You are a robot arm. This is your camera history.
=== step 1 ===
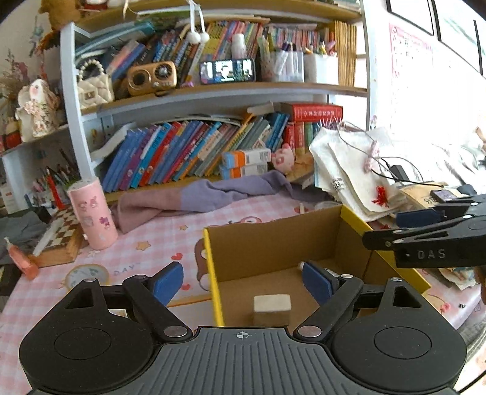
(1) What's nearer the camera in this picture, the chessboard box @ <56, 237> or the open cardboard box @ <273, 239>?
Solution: That's the open cardboard box.
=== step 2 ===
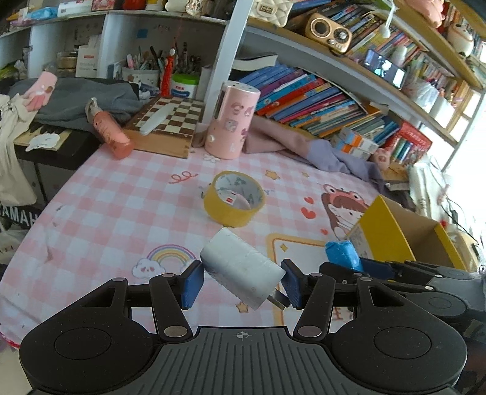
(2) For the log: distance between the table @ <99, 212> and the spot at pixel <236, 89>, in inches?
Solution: Roughly 12.5 in in a straight line.
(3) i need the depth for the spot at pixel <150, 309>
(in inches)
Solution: Approximately 8.3 in.
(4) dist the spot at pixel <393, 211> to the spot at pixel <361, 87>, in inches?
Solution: My estimate is 23.0 in.
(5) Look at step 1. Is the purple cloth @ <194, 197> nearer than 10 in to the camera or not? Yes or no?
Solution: no
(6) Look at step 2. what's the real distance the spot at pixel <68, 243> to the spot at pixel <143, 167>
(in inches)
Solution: ~7.9 in
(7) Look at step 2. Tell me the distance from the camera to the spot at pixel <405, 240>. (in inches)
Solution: Roughly 10.3 in from the viewpoint.
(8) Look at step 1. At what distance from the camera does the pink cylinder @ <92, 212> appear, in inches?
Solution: I'd estimate 16.7 in.
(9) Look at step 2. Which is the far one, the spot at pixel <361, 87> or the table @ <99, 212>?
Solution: The more distant is the spot at pixel <361, 87>.
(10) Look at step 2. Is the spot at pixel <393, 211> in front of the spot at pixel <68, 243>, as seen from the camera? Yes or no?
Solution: no
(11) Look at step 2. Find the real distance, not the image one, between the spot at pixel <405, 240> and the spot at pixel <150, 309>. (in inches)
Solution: Roughly 13.4 in in a straight line.
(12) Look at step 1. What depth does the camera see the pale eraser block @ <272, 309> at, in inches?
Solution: I'd say 10.6 in.
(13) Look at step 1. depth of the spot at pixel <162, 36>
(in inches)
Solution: Around 19.8 in.
